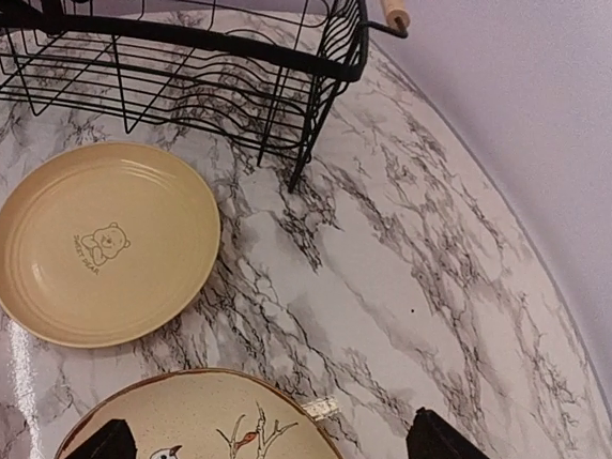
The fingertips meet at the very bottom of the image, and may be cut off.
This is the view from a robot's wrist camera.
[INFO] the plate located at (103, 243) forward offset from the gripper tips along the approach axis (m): 0.206
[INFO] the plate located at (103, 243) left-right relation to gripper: left
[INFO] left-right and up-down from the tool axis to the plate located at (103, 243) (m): left by 0.139, down by 0.035
